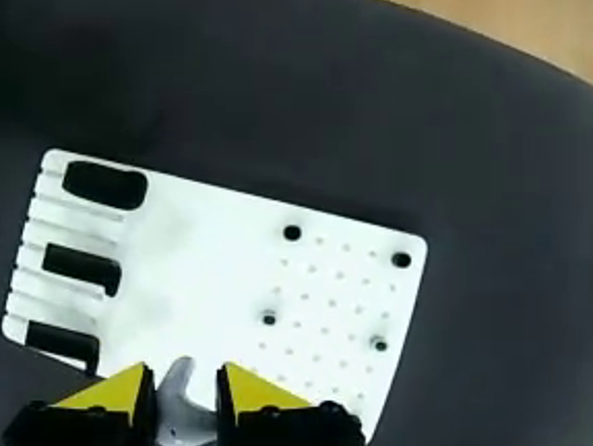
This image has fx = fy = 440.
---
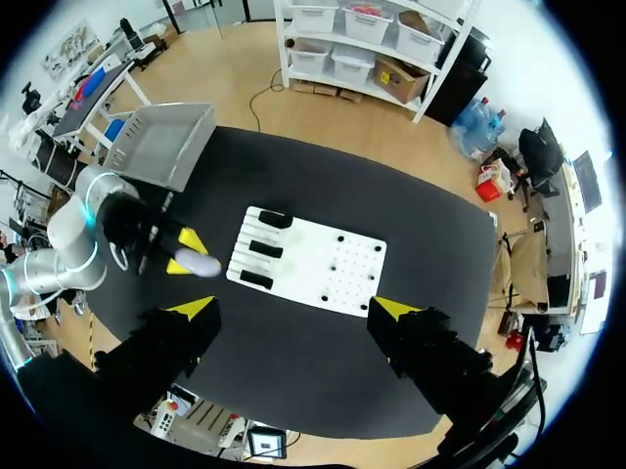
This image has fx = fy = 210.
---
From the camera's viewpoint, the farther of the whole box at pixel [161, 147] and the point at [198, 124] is the whole box at pixel [161, 147].
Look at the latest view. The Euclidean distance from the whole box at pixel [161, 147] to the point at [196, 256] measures 48.6 centimetres.
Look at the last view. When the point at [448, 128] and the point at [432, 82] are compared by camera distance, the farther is the point at [448, 128].
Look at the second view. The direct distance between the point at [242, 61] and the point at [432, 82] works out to 186.9 centimetres.
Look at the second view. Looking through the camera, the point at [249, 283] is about 38.7 centimetres away.
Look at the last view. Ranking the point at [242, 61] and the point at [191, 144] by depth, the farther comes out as the point at [242, 61].
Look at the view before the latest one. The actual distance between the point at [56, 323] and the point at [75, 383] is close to 5.0 centimetres.
